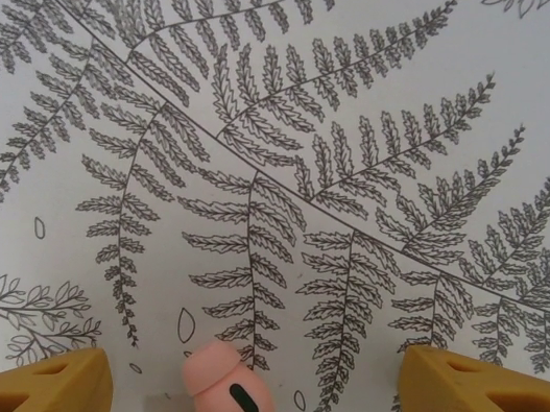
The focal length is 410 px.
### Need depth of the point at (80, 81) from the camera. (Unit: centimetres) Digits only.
8.8

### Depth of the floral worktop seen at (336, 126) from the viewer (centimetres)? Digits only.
8.9

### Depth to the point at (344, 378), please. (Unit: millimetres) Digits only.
95

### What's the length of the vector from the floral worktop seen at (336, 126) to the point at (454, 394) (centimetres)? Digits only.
5.6

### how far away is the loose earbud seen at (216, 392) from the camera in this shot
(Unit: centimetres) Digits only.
8.8

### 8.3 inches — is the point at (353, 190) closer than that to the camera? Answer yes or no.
Yes

